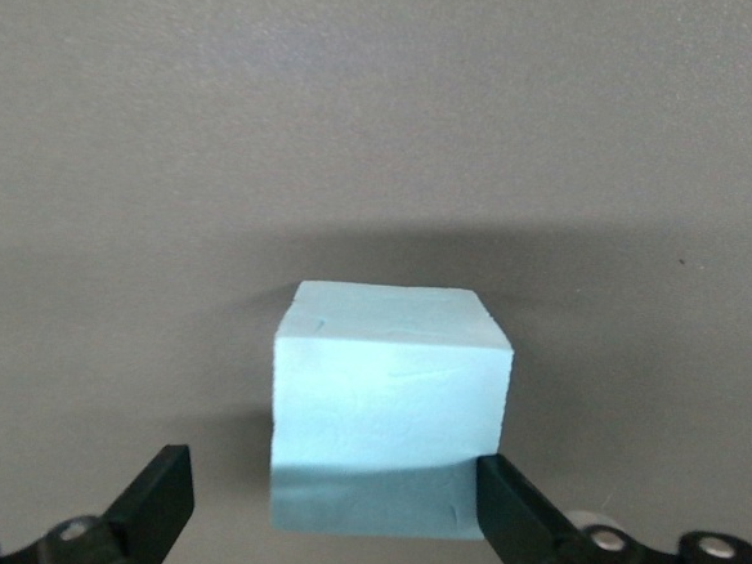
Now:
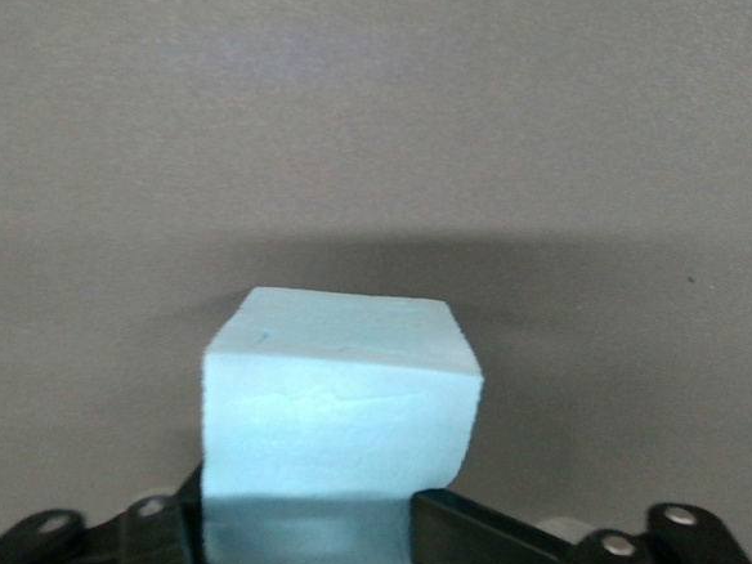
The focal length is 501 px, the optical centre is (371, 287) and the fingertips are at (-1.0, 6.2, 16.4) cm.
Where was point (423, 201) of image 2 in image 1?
[430, 199]
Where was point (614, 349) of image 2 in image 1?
[613, 328]
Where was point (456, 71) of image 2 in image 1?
[456, 80]
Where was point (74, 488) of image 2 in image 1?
[128, 466]
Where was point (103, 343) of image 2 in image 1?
[149, 336]
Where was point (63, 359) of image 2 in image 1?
[115, 352]
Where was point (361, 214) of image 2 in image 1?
[375, 213]
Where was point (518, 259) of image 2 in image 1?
[520, 248]
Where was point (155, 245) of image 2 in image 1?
[192, 247]
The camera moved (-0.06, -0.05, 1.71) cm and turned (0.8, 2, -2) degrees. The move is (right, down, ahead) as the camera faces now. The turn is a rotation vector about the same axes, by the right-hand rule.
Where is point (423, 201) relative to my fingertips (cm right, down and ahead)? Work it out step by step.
Match in image 1: (430, 199)
Lens distortion: small
Without the rotation = (430, 199) rotated by (-0.8, -2, 2) degrees = (415, 208)
Parallax in x = 415 - 423 = -8 px, too small to triangulate
Depth by eye ≈ 15.5 cm
Right of the camera = (x - centre x) · depth / focal length = (423 - 371) · 15.5 / 501 = 1.6 cm
Down from the camera = (y - centre y) · depth / focal length = (201 - 287) · 15.5 / 501 = -2.7 cm
Offset = (right, down, depth) - fingertips = (1.6, -2.7, 15.5) - (-1.0, 6.2, 16.4) = (2.6, -8.9, -0.9) cm
If I closed now, would that point be between the fingertips? no
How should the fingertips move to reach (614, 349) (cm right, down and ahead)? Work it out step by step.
Match in image 1: (613, 328)
Lens distortion: small
Without the rotation = (613, 328) rotated by (-0.8, -2, 2) degrees = (590, 342)
Parallax in x = 590 - 614 = -24 px
Pixels from centre = 590 - 371 = 219 px
Depth = (focal length · move right - pixels from centre · move ahead) / parallax = (501 · (-0.06) - 219 · 1.71) / (-24) = (-30.06 - 374.49) / (-24) = -404.55 / (-24) = 16.9 cm
Right of the camera = (x - centre x) · depth / focal length = (614 - 371) · 16.9 / 501 = 8.2 cm
Down from the camera = (y - centre y) · depth / focal length = (349 - 287) · 16.9 / 501 = 2.1 cm
Offset = (right, down, depth) - fingertips = (8.2, 2.1, 16.9) - (-1.0, 6.2, 16.4) = (9.2, -4.1, 0.5) cm
If I closed now, would that point be between the fingertips? no
